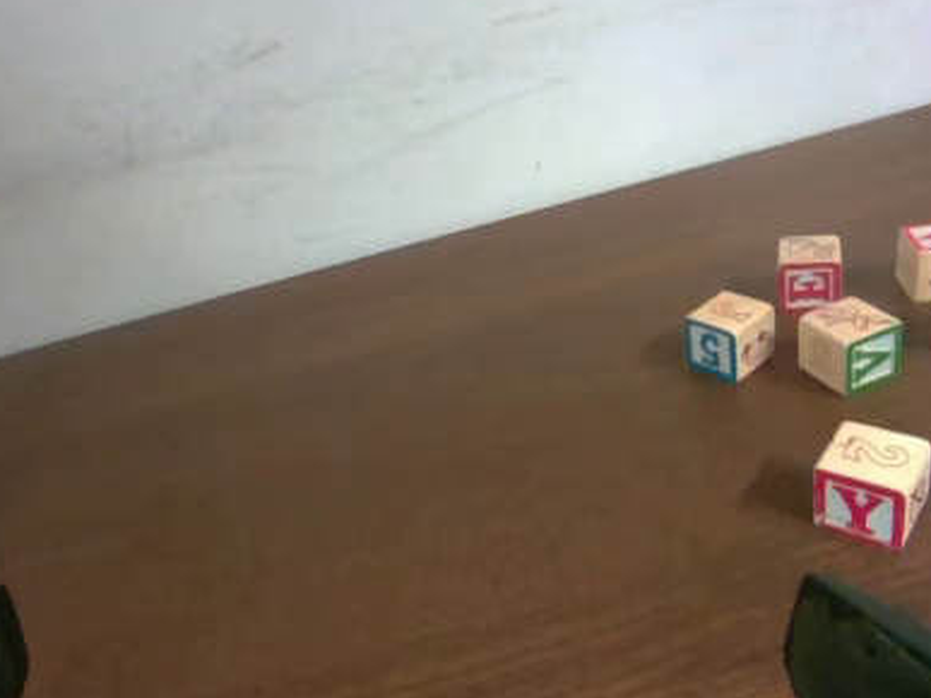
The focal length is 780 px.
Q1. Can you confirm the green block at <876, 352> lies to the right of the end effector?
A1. yes

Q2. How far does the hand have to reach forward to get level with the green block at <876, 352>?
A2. 240 millimeters

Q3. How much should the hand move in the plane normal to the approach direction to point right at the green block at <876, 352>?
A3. 208 millimeters to the right and 83 millimeters down

